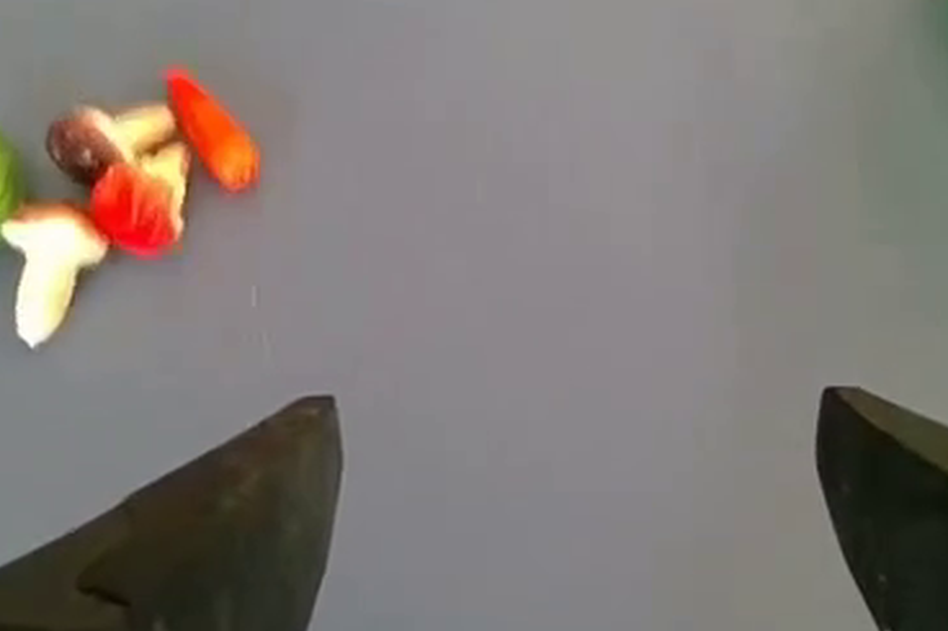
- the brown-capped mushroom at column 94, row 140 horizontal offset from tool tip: 124 mm left.
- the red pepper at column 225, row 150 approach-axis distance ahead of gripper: 152 mm.
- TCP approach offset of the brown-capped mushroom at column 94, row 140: 146 mm.
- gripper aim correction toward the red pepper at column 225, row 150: 88 mm left, 8 mm up.
